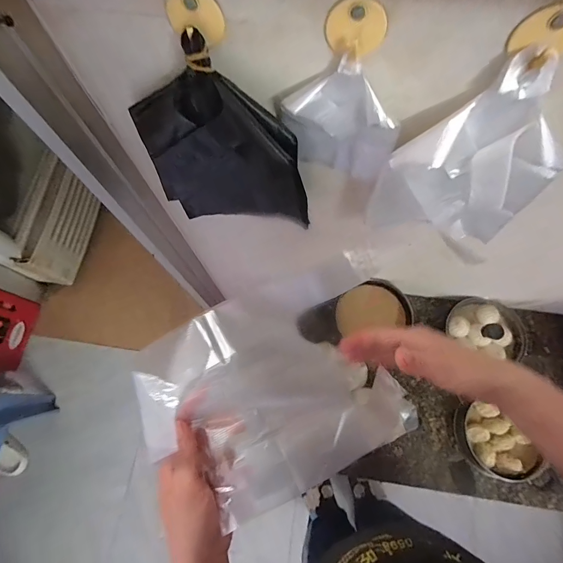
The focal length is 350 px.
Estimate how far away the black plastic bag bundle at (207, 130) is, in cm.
42.3
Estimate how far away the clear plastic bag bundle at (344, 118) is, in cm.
38.4
